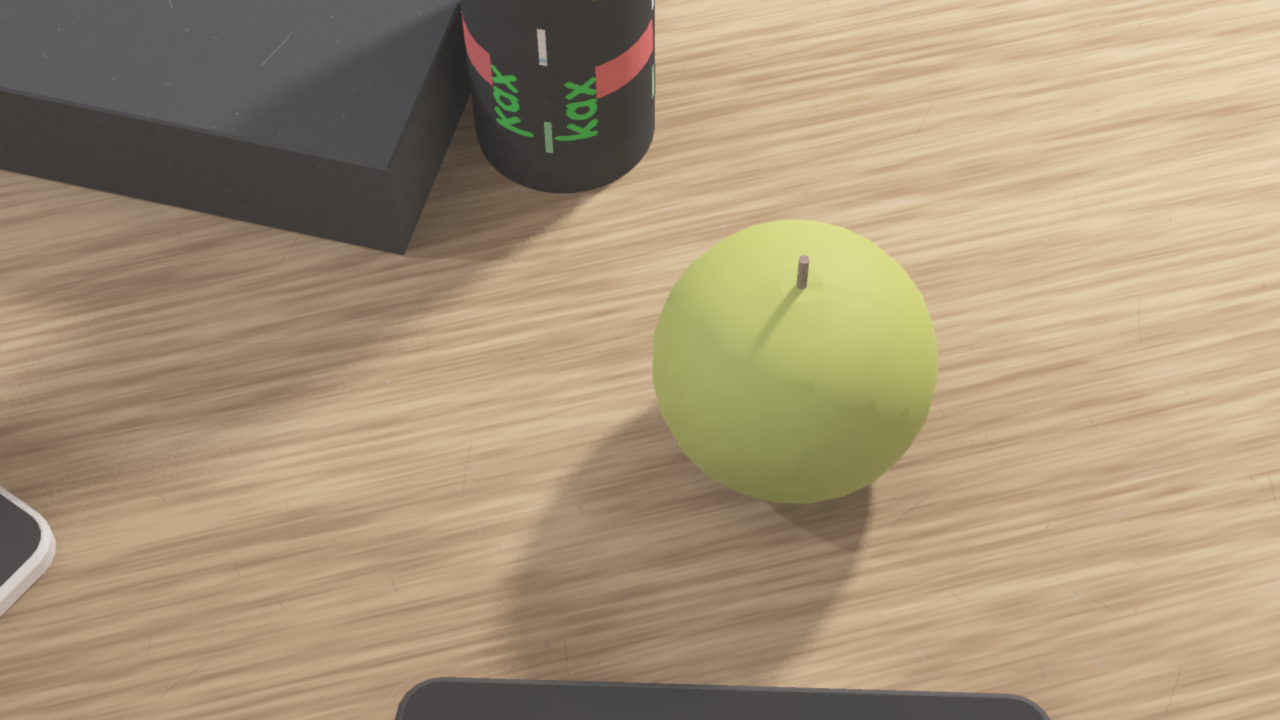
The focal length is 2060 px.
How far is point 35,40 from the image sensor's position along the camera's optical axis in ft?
1.85

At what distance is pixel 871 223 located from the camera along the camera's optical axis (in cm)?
57.4

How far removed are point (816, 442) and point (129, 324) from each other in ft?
0.65

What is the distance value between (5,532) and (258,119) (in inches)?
4.94

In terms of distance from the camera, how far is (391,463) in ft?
1.75

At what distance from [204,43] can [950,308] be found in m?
0.21

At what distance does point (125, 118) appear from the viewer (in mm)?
550

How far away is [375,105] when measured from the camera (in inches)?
21.62

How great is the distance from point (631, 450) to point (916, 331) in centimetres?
8.7

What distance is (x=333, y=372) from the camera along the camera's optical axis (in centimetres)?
54.8

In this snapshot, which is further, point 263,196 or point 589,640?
point 263,196

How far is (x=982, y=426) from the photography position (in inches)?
21.13

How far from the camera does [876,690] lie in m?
0.49

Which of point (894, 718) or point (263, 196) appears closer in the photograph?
point (894, 718)

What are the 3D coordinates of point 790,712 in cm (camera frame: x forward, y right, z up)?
(48.4, 3.5, -8.3)

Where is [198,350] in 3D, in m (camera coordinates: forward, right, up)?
(0.552, -0.118, 0.003)

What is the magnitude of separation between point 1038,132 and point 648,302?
127 mm

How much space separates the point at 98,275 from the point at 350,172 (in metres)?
0.08

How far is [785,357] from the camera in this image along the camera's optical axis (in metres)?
0.48

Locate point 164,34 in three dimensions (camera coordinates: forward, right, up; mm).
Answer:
(564, -130, 89)
